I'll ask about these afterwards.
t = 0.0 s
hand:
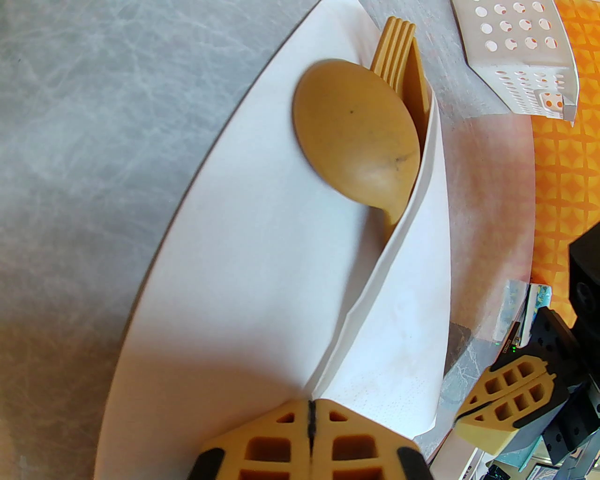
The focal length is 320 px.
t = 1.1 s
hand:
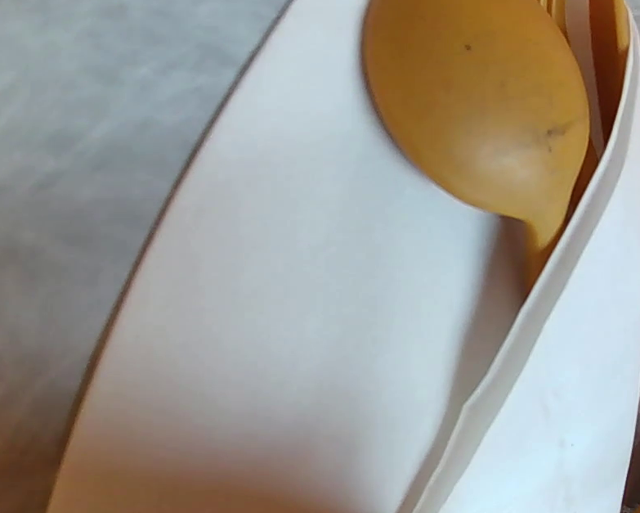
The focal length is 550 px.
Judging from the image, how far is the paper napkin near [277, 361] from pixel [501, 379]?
4.3 cm.
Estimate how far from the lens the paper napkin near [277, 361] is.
7.2 cm.
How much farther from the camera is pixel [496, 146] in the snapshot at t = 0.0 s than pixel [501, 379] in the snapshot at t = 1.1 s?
13.0 cm.
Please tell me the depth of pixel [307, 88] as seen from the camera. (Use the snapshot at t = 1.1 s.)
7.1 cm.
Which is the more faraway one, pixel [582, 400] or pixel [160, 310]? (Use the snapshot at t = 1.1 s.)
Pixel [582, 400].
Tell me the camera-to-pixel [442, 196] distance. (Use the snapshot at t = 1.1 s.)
8.8 cm.
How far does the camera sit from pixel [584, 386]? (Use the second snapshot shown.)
10.3 cm.
